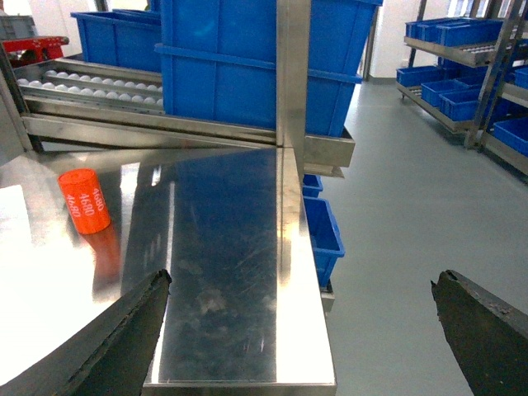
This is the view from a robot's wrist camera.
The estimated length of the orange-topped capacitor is 91 mm.
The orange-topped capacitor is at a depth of 431 mm.
